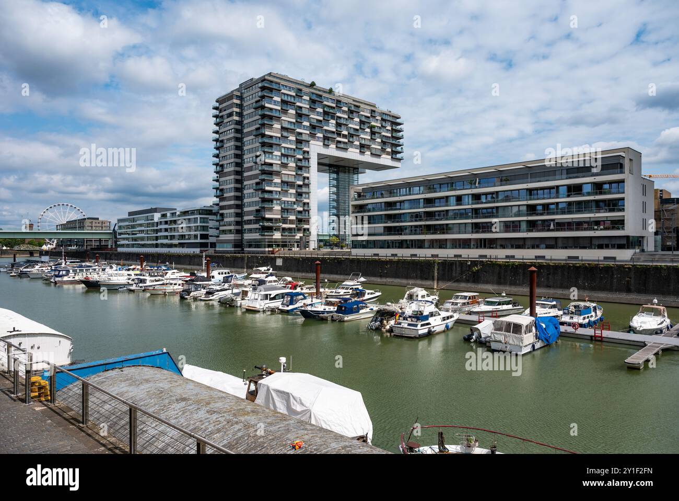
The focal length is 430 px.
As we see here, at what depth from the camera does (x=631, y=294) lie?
48.3m

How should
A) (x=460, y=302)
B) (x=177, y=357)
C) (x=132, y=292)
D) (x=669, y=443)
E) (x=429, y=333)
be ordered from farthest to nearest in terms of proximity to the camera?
(x=132, y=292) > (x=460, y=302) > (x=429, y=333) > (x=177, y=357) > (x=669, y=443)

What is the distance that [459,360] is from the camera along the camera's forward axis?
2812 cm

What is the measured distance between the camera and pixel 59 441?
912 centimetres

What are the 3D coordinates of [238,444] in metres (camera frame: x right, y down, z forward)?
(-2.11, 4.07, 9.00)

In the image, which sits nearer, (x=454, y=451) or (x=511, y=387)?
(x=454, y=451)

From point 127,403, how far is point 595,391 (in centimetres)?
2225

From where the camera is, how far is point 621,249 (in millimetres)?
62281

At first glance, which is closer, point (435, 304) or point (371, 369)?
point (371, 369)

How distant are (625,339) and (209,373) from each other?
92.7ft

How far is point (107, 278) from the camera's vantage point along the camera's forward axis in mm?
76625

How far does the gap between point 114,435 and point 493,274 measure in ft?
185

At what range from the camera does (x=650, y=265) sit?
4753 centimetres

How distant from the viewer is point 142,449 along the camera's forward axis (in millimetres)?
9055

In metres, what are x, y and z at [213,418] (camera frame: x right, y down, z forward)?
(-2.98, 3.96, 10.12)

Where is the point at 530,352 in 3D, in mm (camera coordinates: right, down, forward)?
(13058, 6965, 29234)

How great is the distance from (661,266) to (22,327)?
187 ft

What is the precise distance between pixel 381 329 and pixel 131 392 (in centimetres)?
2713

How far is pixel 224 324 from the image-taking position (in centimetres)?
4209

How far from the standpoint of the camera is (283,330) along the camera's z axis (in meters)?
38.7

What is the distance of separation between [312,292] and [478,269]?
24184mm
